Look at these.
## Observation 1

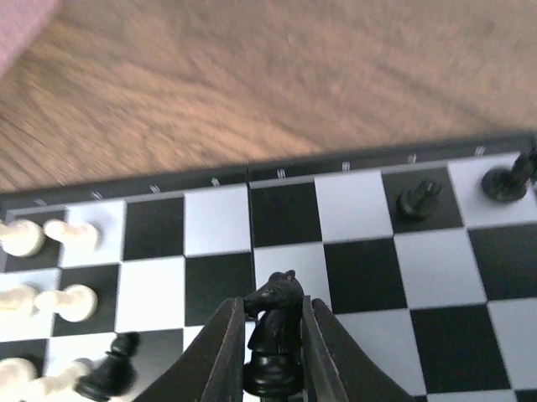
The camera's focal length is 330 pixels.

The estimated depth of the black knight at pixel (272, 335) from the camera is 9 centimeters.
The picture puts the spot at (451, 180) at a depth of 15 centimeters.
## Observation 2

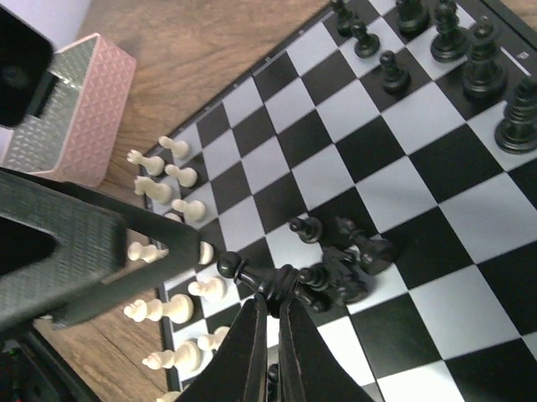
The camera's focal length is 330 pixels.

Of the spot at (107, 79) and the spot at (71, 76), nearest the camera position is the spot at (107, 79).
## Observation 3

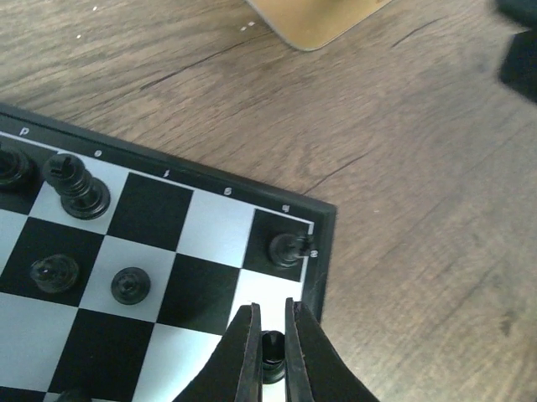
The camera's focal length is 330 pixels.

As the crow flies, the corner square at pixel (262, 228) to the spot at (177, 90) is 10 centimeters.
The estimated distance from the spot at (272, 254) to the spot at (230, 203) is 3 centimeters.
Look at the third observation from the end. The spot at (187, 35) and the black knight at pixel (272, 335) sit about 21 centimeters from each other.
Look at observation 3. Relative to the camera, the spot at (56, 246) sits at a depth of 14 centimeters.
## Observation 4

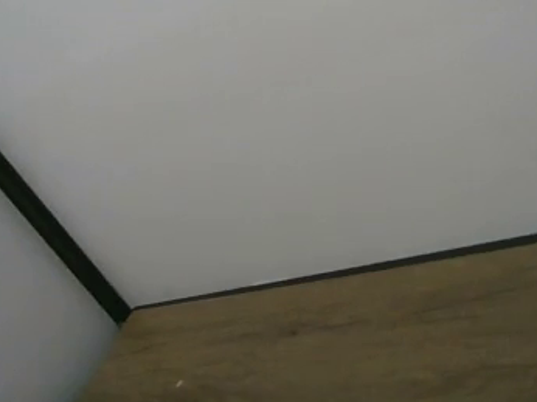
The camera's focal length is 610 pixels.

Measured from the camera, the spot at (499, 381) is 59 centimeters away.
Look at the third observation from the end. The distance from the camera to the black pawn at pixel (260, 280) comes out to 9 centimeters.
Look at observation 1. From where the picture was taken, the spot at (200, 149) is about 19 centimeters away.
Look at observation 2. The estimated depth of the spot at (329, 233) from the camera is 19 centimeters.
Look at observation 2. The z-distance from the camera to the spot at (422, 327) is 15 centimeters.
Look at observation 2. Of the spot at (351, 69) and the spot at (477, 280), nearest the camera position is the spot at (477, 280).
